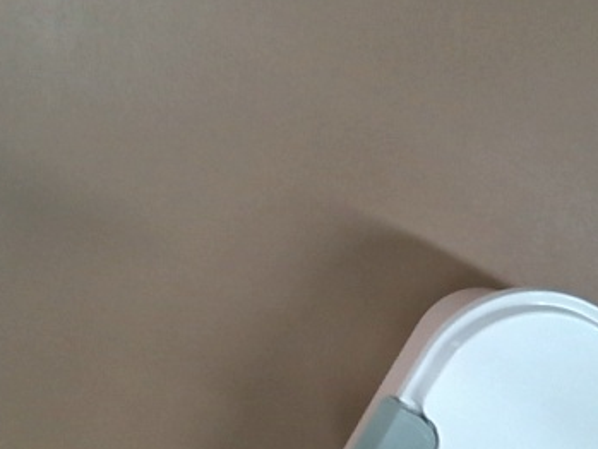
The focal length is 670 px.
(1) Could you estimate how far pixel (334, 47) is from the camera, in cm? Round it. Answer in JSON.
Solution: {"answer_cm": 45}
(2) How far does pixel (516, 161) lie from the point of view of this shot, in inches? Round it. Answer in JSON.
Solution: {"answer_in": 18}
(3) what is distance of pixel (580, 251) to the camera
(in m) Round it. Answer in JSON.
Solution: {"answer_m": 0.45}
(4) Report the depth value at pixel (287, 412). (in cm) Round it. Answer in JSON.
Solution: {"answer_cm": 47}
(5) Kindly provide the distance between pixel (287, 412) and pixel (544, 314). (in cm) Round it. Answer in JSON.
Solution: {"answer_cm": 23}
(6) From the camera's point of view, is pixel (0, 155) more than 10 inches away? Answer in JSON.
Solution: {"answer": true}
